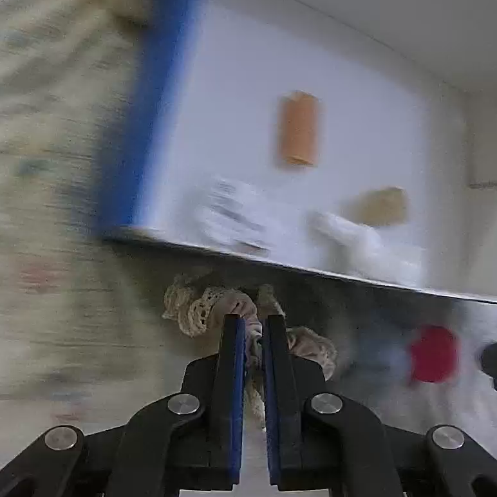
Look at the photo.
1. Against the orange roll, is the blue-and-white box at pixel (153, 92) positioned right or left in this shot?
[A] left
[B] right
A
2. The orange roll is fixed in place. Closer to the camera or farther from it: which way does the blue-and-white box at pixel (153, 92) have to go to reach it?
[A] closer
[B] farther
B
3. If the gripper fingers can only open to 2 inches, is the orange roll narrow enough to fit between them?
[A] Yes
[B] No
A
